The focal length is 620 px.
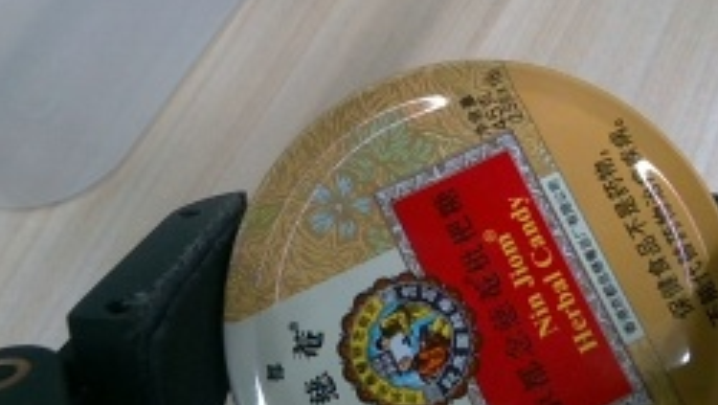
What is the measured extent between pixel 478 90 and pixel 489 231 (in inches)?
0.71

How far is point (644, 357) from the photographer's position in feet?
0.235

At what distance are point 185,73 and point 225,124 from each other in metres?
0.018

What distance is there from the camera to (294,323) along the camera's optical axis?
0.076 m

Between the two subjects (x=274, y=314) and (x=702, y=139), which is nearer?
(x=274, y=314)

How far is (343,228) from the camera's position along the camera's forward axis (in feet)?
0.251

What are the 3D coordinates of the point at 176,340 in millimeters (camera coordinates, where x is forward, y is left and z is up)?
(71, 20, -15)

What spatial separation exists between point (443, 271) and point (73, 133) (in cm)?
12.1

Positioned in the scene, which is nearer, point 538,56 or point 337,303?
point 337,303

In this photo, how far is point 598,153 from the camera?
7.6 centimetres

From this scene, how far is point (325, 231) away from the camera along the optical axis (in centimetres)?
7.7

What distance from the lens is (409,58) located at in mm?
164

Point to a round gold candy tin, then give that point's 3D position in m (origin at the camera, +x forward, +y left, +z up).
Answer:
[486,308], at (0.074, -0.015, -0.013)

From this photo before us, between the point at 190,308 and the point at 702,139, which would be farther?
the point at 702,139

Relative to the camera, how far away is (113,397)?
6.7 cm

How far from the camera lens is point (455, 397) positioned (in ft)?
0.240

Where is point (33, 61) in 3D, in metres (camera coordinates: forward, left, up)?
(0.166, 0.083, 0.036)

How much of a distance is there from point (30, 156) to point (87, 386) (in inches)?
4.32
